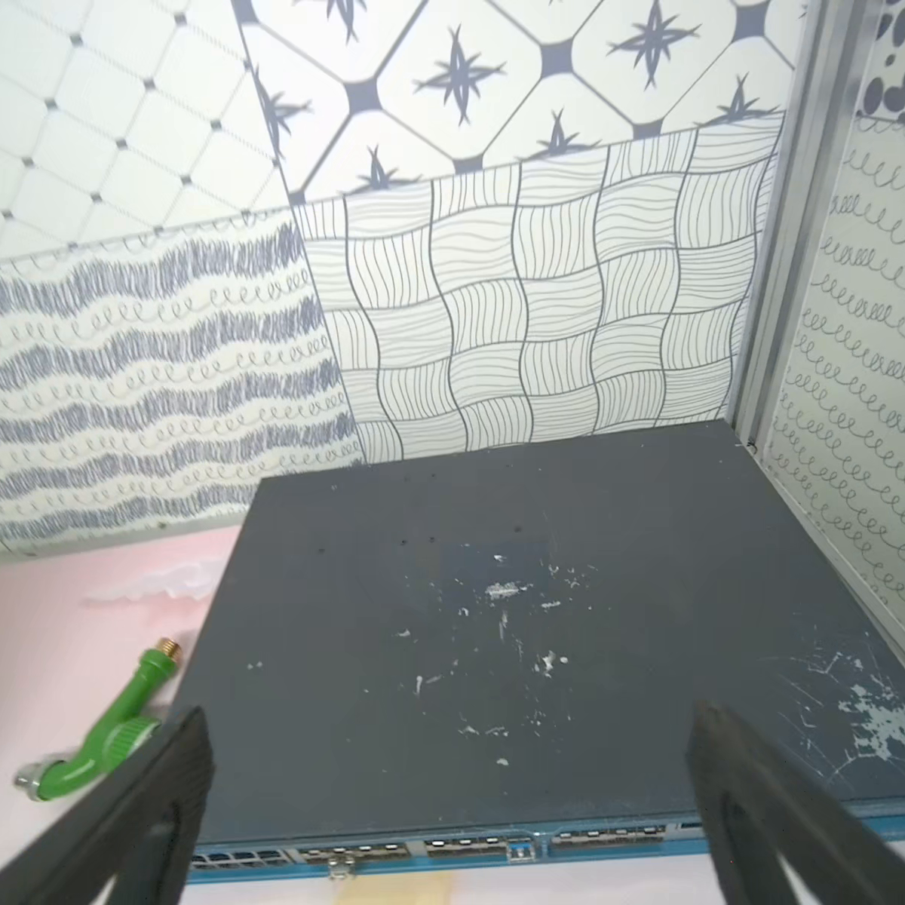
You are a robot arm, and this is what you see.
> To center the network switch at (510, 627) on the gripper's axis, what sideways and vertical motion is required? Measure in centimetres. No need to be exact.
right 4; down 17
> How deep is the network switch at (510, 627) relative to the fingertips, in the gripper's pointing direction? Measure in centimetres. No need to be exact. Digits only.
19
